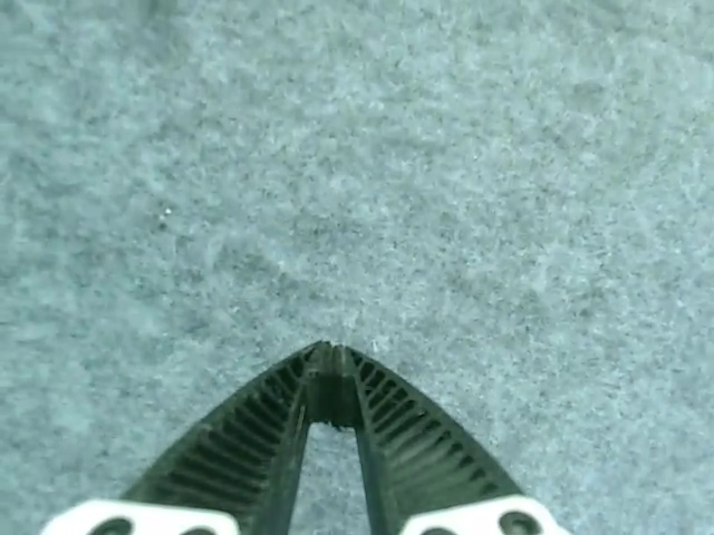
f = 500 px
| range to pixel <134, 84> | 5.2 inches. |
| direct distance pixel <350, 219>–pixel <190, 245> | 1.7 inches. |
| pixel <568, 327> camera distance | 5.9 inches. |
